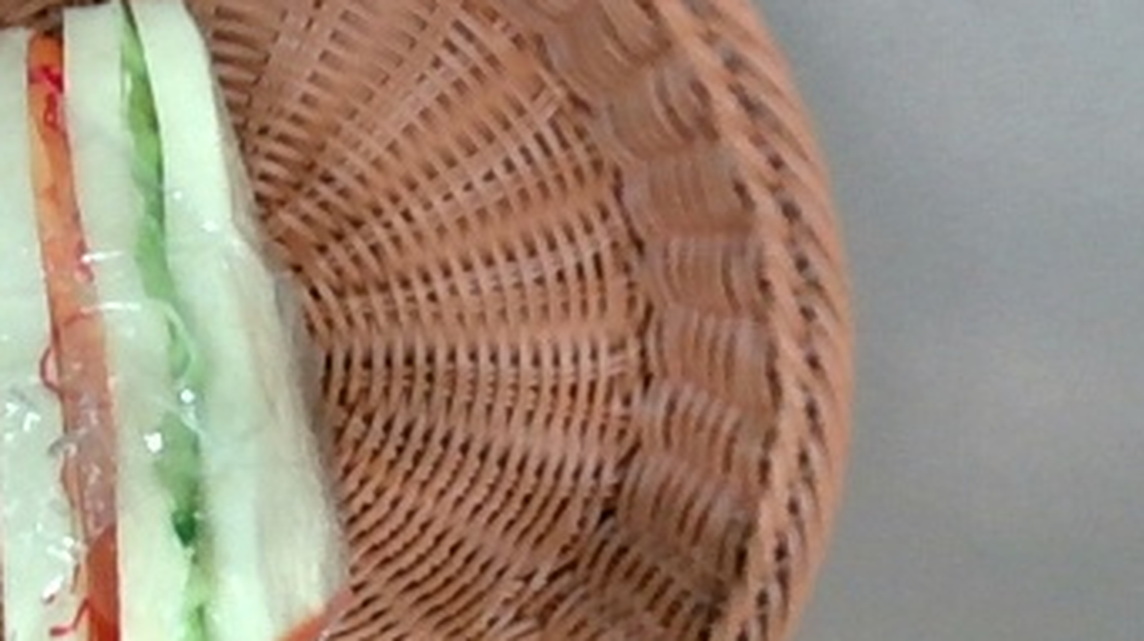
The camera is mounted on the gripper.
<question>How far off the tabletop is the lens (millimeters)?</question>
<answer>~308 millimeters</answer>
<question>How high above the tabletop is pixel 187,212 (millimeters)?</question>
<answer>~64 millimeters</answer>
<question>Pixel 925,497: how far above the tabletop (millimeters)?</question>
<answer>~0 millimeters</answer>
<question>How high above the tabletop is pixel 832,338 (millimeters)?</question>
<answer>~58 millimeters</answer>
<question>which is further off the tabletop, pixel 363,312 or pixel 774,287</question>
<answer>pixel 774,287</answer>
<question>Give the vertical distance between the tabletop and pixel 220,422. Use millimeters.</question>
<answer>~91 millimeters</answer>
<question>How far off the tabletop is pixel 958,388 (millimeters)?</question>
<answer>~0 millimeters</answer>
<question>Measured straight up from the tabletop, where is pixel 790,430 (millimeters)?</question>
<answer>~59 millimeters</answer>
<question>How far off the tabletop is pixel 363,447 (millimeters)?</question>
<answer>~16 millimeters</answer>
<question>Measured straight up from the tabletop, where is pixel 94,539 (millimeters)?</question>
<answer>~111 millimeters</answer>
